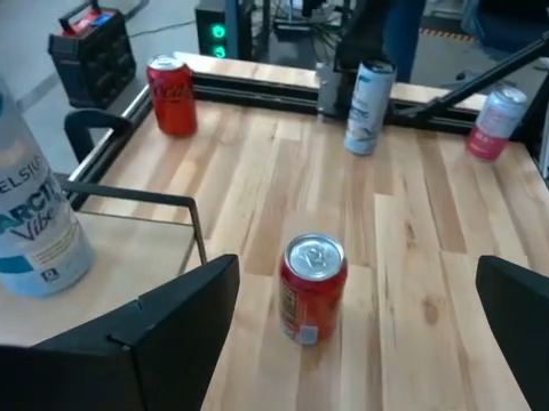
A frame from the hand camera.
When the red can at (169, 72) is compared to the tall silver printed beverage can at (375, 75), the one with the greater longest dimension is the tall silver printed beverage can.
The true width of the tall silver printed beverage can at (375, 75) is 5.7 cm.
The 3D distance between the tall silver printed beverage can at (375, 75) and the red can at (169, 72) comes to 30.7 cm.
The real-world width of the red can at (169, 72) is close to 6.3 cm.
